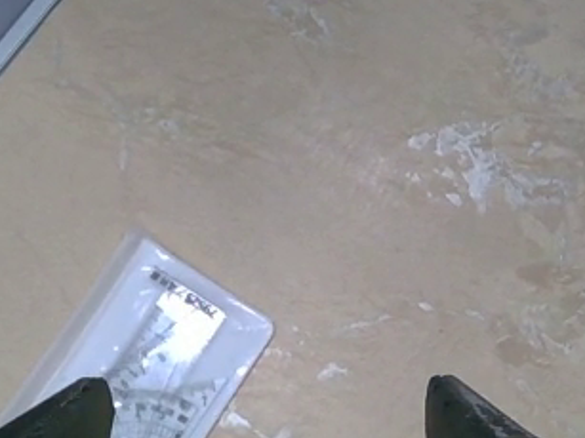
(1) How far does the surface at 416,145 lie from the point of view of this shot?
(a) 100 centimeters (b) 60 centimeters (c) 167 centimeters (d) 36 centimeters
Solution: d
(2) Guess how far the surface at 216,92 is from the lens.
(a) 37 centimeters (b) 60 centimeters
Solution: a
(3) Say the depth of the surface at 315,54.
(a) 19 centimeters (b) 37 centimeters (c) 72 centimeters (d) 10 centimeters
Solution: b
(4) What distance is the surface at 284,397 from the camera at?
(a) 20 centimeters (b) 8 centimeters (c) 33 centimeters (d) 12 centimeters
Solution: c
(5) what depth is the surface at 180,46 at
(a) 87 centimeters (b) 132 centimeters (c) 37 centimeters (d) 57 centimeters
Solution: c
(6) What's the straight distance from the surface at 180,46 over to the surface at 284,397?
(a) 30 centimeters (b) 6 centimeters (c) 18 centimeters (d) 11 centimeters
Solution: c
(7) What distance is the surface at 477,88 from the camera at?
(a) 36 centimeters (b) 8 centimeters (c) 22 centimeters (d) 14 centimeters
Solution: a
